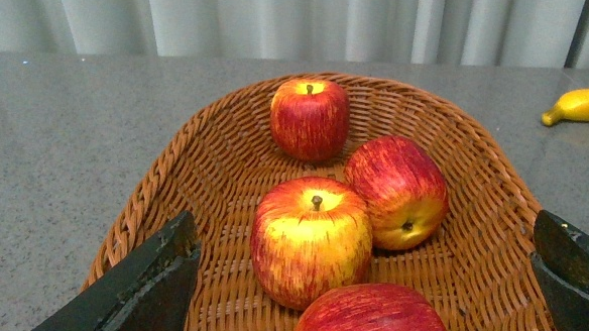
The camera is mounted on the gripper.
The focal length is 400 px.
- State the lateral offset of the brown woven basket @ (220,161) with respect to the gripper tips.
A: 0.092 meters to the left
B: 0.092 meters to the right
- A
- Do you need to move left to be aligned with the red apple @ (381,325)?
A: No
B: Yes
- A
- How far is the brown woven basket @ (220,161) beyond where the jaws currently end, along the gripper axis?
A: 0.389 meters
B: 1.535 meters
C: 0.773 meters
D: 0.196 meters
- D
- How far in the gripper's pointing direction does the red apple @ (381,325) lie beyond the fingertips?
- 0.020 meters.
